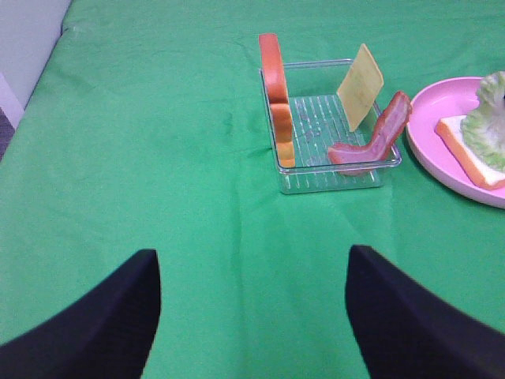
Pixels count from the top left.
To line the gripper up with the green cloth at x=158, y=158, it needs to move 10.9 centimeters to the left.
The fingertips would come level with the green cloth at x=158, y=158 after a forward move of 35.8 centimeters.
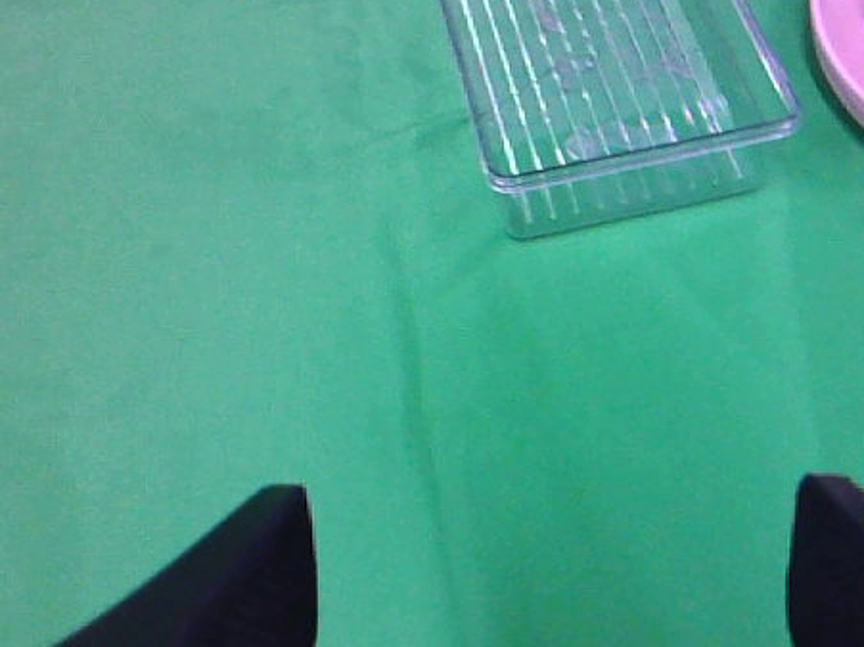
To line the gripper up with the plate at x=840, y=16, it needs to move 14.9 centimeters to the right.
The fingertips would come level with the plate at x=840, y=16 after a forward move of 38.4 centimeters.
